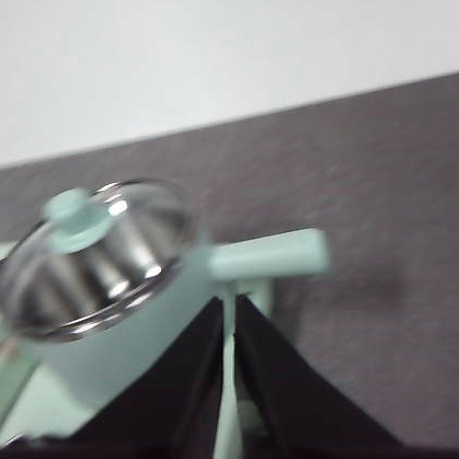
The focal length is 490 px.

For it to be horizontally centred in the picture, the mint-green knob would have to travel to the right.
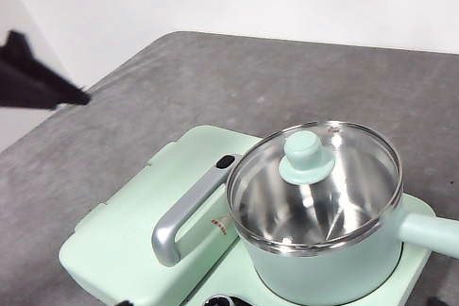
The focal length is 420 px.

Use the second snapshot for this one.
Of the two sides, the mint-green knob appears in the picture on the right.
